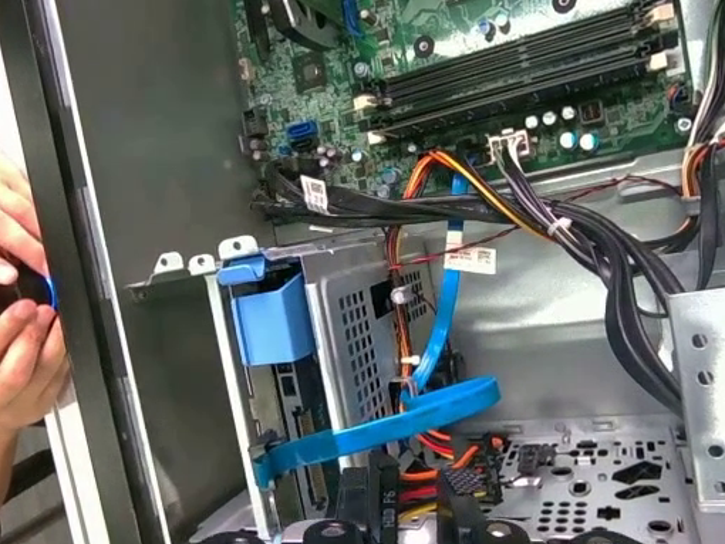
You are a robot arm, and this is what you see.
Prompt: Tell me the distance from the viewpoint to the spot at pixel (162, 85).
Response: That's 11 in.

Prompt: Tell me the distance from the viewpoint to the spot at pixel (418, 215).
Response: That's 10 in.

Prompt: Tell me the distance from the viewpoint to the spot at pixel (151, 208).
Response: That's 10 in.

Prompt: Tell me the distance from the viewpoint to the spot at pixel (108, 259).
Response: That's 9 in.

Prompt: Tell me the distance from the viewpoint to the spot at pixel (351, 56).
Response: That's 13 in.

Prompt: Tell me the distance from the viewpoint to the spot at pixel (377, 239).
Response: That's 11 in.

